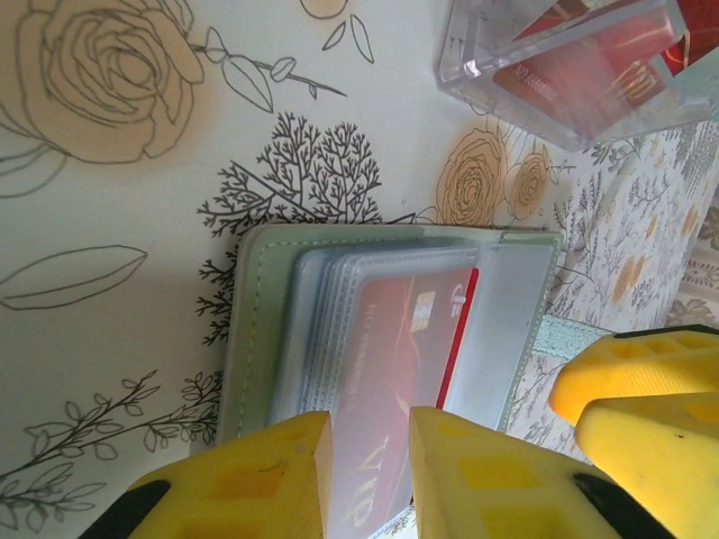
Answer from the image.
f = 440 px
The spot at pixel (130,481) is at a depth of 8.4 centimetres.
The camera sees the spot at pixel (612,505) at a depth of 5.6 centimetres.
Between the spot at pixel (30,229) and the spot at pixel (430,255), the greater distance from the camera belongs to the spot at pixel (430,255).
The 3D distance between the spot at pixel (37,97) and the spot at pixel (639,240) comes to 38.0 centimetres.
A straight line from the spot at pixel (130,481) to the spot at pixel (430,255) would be 8.1 centimetres long.
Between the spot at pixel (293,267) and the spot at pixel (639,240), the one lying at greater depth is the spot at pixel (639,240).
